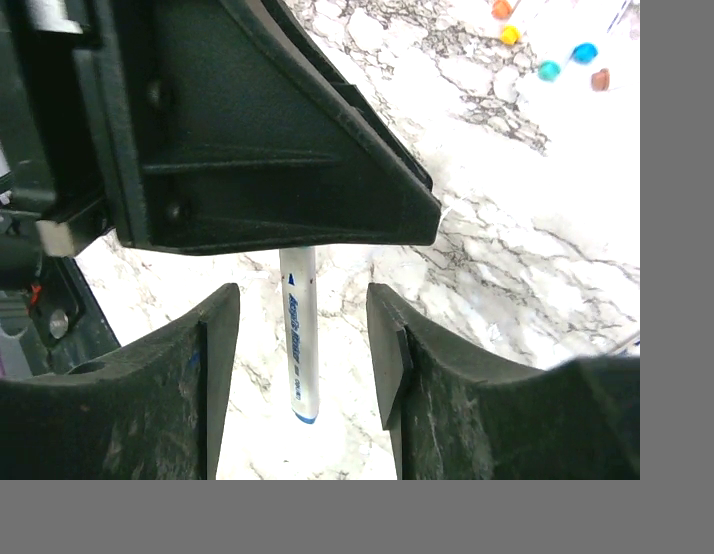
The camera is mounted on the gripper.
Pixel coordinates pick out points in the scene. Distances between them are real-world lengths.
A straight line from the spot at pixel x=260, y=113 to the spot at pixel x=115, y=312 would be 14.6 inches long.
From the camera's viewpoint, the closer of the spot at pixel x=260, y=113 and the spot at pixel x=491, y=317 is the spot at pixel x=260, y=113.
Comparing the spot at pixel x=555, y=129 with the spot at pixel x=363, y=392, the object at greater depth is the spot at pixel x=363, y=392.
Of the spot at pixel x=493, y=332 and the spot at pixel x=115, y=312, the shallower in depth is the spot at pixel x=493, y=332.
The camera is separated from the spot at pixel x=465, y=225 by 10.3 inches.
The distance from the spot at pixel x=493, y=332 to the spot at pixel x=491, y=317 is 0.4 inches.
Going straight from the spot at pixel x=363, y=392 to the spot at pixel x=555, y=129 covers 8.5 inches.
